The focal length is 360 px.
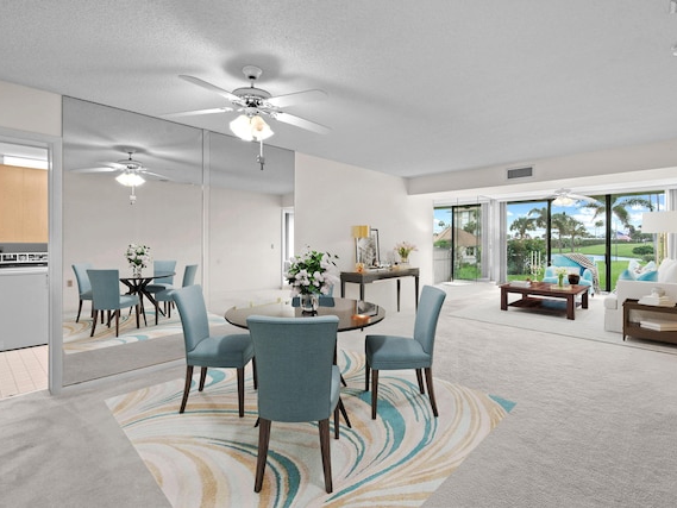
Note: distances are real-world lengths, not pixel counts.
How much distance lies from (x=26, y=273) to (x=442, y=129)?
5.24m

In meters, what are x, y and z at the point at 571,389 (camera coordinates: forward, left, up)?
(3.16, -2.00, -1.16)

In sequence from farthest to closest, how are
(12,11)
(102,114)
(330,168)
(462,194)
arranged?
(462,194), (330,168), (102,114), (12,11)

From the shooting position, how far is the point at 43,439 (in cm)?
229

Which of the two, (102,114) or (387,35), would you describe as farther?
(102,114)

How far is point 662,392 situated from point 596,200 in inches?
288

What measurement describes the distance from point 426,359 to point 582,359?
2408 millimetres

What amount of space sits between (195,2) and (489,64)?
1.99 metres

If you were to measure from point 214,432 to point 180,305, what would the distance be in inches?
36.3

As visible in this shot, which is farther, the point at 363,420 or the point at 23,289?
the point at 23,289

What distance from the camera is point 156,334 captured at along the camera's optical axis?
3.78m

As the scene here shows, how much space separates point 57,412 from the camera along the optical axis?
2.68 m

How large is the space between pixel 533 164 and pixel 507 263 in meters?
5.35

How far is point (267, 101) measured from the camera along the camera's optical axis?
8.57ft

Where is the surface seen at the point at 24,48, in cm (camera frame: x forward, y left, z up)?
(229, 206, 135)

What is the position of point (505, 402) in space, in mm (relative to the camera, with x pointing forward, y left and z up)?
(2897, -1315, -1179)

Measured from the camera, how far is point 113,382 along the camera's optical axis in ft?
10.6

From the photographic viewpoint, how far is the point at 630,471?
2059 millimetres

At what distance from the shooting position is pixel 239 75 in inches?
106

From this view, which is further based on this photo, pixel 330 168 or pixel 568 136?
pixel 330 168

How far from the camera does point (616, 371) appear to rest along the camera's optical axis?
3598 mm

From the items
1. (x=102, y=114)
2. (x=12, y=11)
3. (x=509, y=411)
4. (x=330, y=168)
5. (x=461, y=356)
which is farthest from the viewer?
(x=330, y=168)

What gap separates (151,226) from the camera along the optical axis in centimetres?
368
